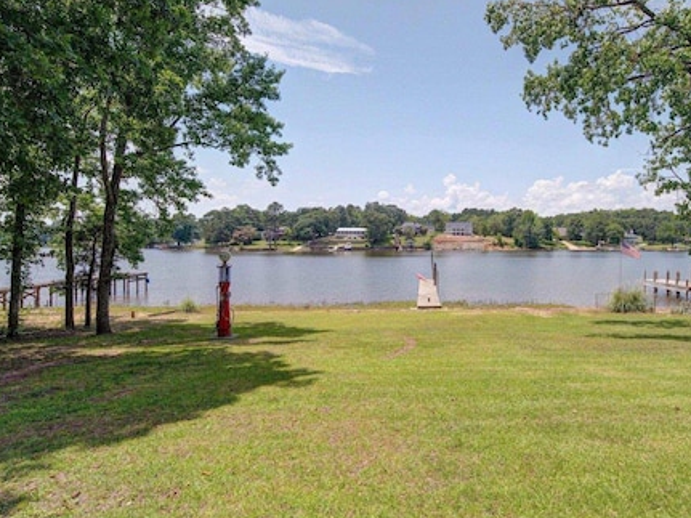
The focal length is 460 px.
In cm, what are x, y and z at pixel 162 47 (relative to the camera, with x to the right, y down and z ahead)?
(-326, -389, 876)

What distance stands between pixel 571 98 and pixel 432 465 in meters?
13.1

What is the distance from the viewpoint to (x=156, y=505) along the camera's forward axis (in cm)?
354

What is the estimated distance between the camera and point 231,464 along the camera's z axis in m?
4.12

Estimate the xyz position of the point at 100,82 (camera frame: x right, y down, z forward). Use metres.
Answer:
(-4.27, -3.17, 8.70)

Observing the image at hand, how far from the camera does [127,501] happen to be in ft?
12.0

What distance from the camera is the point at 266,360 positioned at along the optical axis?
8.56m

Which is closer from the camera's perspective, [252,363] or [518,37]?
[252,363]

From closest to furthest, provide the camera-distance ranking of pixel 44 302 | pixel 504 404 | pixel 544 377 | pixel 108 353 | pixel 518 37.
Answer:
pixel 504 404
pixel 544 377
pixel 108 353
pixel 518 37
pixel 44 302

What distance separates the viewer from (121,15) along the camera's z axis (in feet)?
27.2

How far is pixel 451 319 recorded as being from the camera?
589 inches

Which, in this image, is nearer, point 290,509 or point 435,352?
point 290,509

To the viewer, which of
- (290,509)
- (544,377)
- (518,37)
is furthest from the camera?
(518,37)

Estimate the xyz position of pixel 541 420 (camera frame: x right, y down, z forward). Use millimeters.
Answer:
(2090, 1705, 4672)

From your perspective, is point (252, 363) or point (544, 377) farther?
point (252, 363)

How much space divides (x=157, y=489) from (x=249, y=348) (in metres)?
6.21

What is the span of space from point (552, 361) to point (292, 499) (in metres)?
5.45

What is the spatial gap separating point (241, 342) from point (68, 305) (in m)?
8.90

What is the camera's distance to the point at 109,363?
885 cm

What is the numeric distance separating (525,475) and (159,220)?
16401mm

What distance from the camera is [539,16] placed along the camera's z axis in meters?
12.7

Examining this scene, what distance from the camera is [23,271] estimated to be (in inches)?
612

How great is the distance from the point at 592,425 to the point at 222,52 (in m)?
14.8
